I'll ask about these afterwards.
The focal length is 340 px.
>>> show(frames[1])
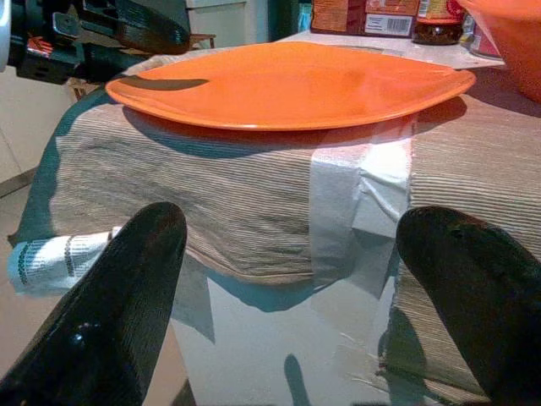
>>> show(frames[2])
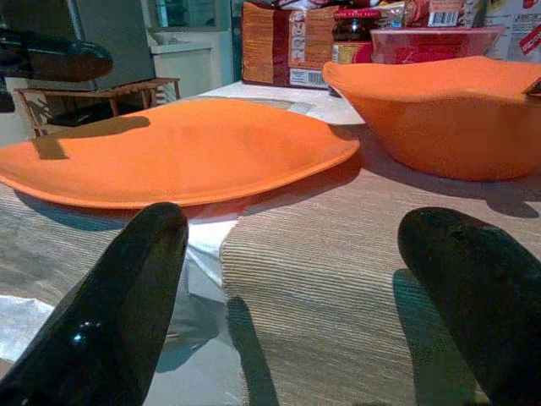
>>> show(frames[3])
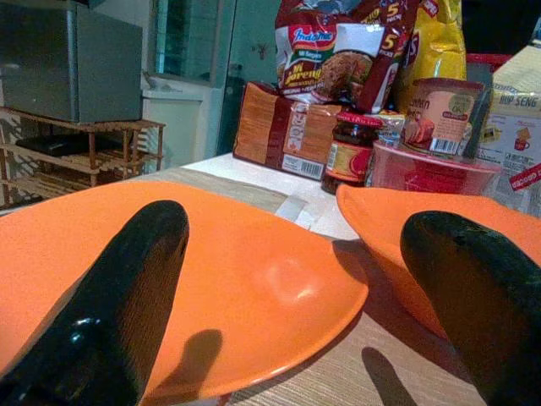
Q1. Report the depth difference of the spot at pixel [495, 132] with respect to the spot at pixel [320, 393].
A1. 261 mm

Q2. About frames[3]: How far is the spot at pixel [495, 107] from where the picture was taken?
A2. 406 mm

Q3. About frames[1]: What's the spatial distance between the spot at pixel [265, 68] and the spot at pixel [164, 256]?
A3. 267 mm

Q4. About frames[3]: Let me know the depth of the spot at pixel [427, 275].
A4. 92 mm

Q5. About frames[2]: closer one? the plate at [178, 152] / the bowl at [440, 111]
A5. the bowl

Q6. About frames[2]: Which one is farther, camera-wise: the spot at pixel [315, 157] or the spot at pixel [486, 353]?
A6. the spot at pixel [315, 157]

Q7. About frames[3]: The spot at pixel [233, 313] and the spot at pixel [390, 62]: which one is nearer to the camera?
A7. the spot at pixel [233, 313]

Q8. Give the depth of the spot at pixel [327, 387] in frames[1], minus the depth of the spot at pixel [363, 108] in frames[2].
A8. 99 mm

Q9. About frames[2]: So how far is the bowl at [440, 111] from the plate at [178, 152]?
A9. 181 mm

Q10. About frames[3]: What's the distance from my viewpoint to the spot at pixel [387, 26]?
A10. 439 mm

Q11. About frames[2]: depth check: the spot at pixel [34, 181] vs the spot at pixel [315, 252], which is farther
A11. the spot at pixel [34, 181]

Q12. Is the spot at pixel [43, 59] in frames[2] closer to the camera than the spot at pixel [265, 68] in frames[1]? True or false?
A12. true

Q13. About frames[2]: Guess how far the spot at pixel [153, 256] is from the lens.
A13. 76 mm

